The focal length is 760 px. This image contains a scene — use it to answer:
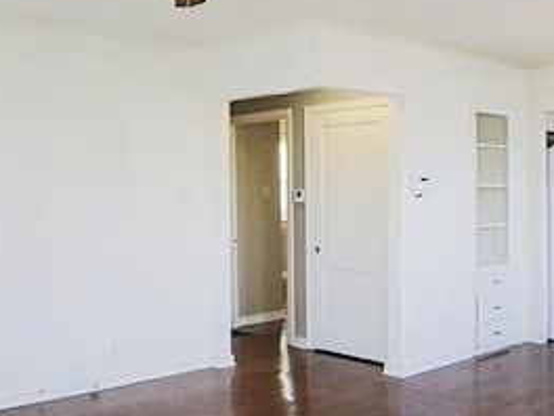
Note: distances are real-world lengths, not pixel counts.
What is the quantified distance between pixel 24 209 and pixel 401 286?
274 cm

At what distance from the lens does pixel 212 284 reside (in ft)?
19.4

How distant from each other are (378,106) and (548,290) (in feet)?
7.98

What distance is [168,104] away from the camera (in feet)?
18.4

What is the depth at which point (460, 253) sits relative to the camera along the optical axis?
625cm

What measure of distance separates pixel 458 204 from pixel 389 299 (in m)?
1.02

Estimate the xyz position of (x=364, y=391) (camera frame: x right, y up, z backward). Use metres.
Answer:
(0.58, -1.25, -5.32)

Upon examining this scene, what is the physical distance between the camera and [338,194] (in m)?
6.38

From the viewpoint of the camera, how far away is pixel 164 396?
5110mm

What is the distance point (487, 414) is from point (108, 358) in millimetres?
2514

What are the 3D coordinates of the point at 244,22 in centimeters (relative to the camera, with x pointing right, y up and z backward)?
(-21, 119, -485)

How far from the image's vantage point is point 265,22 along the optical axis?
4860mm

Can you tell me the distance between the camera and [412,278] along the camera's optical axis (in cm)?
578

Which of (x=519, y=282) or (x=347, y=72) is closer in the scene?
(x=347, y=72)

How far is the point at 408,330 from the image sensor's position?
576cm

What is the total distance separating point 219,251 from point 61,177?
145 cm

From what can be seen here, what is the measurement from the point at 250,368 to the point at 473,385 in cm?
163

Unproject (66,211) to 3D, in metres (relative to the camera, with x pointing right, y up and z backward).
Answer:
(-1.42, -0.02, -5.05)

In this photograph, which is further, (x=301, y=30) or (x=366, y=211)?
(x=366, y=211)

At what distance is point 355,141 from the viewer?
246 inches
